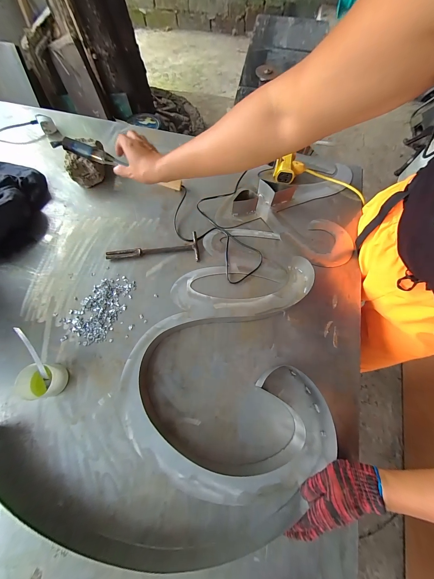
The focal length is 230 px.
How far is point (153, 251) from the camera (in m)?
0.554
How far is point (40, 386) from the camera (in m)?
0.409
